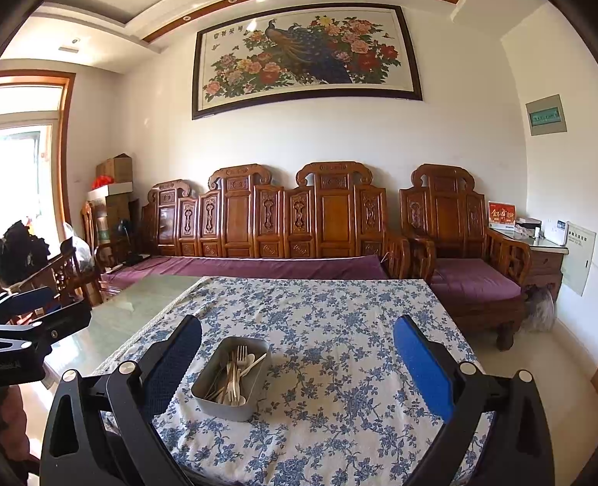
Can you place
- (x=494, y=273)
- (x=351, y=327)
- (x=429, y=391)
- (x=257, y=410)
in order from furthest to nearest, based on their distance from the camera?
(x=494, y=273) → (x=351, y=327) → (x=257, y=410) → (x=429, y=391)

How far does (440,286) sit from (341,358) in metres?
0.747

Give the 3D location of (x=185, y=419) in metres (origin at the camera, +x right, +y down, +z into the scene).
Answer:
(-0.223, 0.342, 0.330)

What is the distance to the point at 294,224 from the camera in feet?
5.379

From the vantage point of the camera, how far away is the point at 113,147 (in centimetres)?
188.2

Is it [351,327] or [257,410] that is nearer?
[257,410]

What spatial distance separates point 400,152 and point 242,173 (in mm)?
1154

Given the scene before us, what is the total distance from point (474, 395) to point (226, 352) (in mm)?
571

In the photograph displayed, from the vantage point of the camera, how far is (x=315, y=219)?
63.39 inches

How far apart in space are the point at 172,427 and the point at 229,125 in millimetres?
1885

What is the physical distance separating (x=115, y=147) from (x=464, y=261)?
11.072 feet

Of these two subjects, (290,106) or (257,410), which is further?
(290,106)

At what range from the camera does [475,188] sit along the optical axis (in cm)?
139.8

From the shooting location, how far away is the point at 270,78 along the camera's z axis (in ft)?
4.892

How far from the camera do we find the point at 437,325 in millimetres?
593

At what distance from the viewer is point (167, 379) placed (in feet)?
0.239

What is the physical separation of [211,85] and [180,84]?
37.4 centimetres

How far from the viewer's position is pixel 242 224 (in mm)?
1713

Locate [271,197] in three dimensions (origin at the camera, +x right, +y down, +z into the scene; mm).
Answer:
(-197, -324, 1669)

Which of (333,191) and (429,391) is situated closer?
(429,391)

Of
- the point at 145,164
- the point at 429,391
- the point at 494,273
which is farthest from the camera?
the point at 145,164

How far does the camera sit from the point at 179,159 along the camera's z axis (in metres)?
1.792

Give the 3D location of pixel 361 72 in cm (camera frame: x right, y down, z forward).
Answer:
(45.5, -125.1, 136.5)
